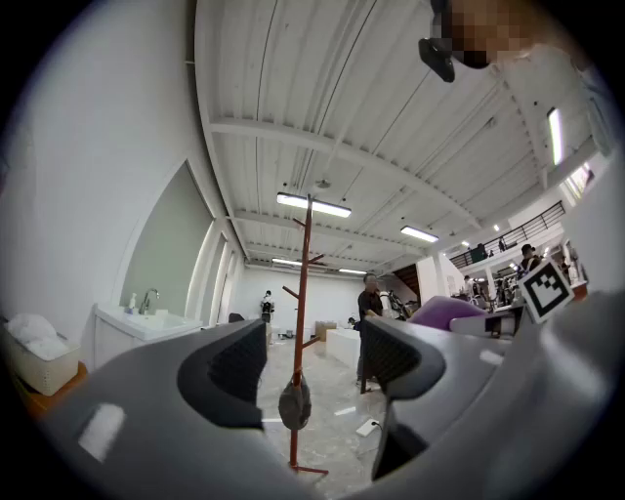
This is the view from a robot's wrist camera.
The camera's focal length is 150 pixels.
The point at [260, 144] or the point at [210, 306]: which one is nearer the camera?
The point at [260, 144]
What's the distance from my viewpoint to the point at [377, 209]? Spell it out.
Two hundred fifty-nine centimetres
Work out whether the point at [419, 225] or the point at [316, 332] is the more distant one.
The point at [316, 332]
